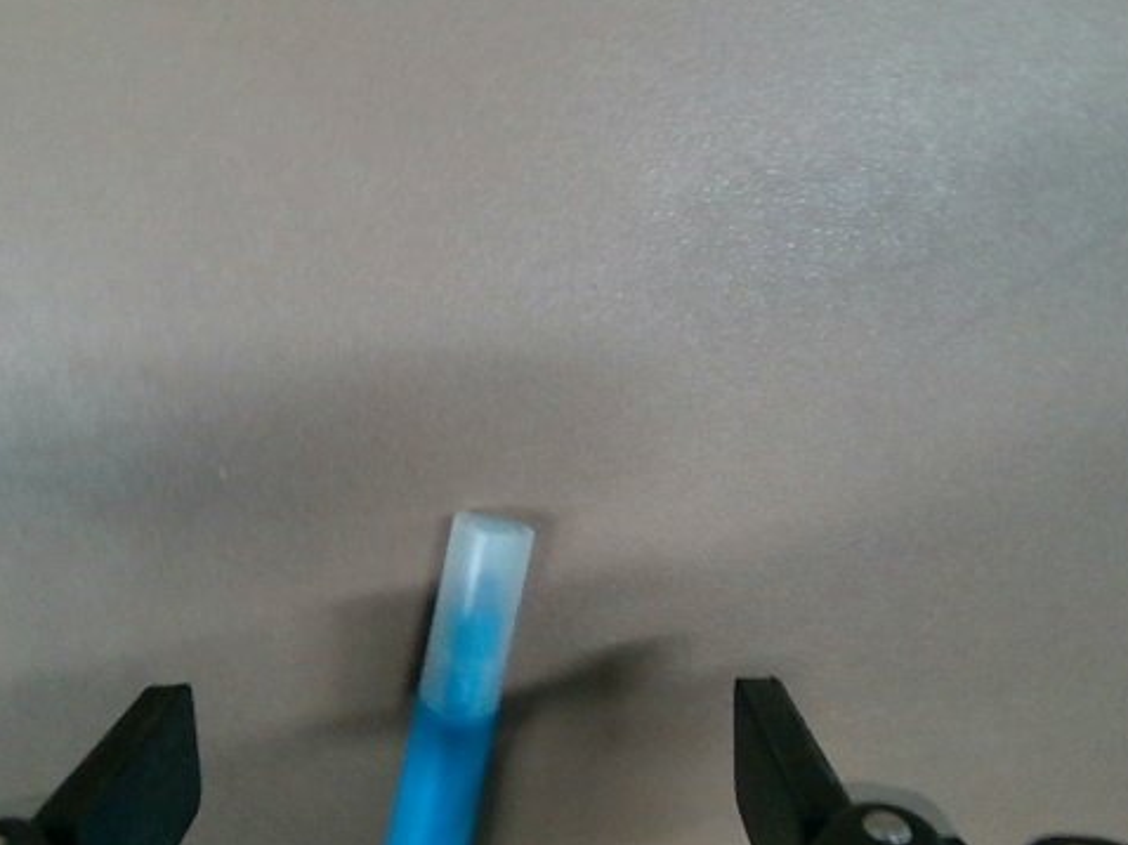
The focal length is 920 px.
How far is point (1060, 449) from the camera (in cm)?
18.0
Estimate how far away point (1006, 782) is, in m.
0.183
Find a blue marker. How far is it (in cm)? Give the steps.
Pixel: (440, 791)
Edges: (414, 717), (492, 733)
Apparent size = √((492 − 414)² + (733 − 717)²) = 80 px
Real size ≈ 1.5 cm
Depth = focal length × real size ÷ apparent size = 920 × 1.5 ÷ 80 = 17.2 cm
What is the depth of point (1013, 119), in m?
0.177
